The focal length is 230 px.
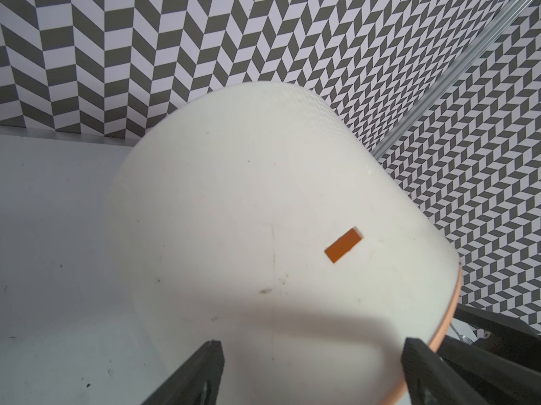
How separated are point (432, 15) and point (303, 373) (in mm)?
648

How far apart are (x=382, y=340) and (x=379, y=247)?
4.0 cm

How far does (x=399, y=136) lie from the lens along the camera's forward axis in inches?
28.99

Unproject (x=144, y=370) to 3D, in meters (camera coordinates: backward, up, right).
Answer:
(-0.233, -0.156, -0.123)

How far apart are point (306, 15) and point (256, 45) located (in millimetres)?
87

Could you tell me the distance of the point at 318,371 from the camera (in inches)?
3.64

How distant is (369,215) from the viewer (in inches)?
4.78

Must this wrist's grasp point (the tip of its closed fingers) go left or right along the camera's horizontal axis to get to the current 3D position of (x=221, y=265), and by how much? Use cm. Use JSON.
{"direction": "left", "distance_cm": 3.4}

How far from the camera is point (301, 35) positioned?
1.236 ft

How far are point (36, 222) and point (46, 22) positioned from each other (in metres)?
0.192

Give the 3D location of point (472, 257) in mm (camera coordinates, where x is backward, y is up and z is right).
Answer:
(-602, -152, 602)

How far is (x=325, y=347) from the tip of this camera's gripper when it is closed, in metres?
0.014

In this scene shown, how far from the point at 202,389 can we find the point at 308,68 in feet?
1.543

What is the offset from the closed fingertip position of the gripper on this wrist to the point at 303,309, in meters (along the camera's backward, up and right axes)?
(-0.006, 0.009, 0.004)

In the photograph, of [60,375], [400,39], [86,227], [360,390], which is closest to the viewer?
[360,390]

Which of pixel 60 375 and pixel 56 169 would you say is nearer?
pixel 60 375

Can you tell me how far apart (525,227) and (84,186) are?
0.914 metres

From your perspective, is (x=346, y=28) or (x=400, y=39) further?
(x=400, y=39)

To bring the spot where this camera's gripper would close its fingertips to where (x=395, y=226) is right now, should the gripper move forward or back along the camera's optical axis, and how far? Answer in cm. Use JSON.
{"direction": "forward", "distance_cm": 3.1}

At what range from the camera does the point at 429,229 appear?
0.459ft

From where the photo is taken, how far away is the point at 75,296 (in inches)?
9.62

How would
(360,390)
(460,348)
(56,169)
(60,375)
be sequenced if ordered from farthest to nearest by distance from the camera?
(56,169) → (60,375) → (460,348) → (360,390)

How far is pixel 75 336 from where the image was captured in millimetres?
228

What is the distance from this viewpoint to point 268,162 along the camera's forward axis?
12.4 centimetres

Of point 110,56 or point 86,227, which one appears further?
point 110,56

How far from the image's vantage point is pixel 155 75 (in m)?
0.342

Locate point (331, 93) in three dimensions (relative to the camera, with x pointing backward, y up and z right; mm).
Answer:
(-505, 227, 141)
